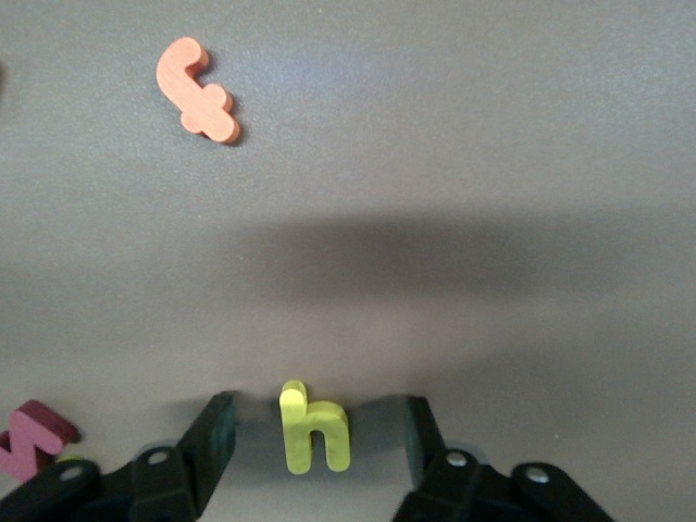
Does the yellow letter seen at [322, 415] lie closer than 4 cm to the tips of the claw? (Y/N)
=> Y
